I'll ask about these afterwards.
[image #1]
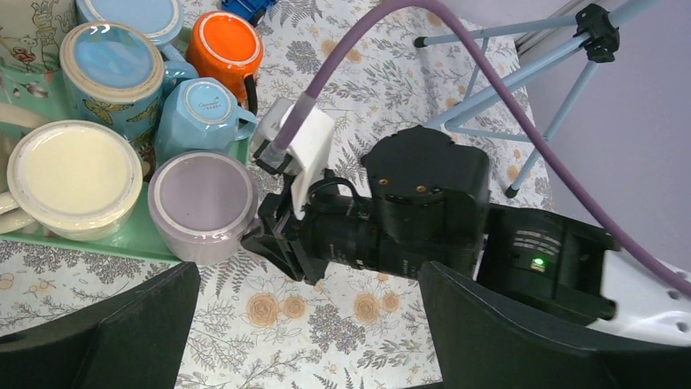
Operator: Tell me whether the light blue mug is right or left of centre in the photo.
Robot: left
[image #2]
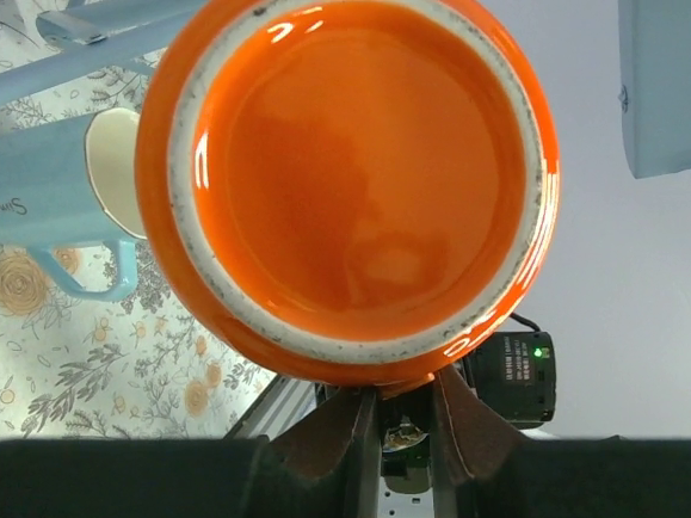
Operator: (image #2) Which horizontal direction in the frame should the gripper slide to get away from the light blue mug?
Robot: right
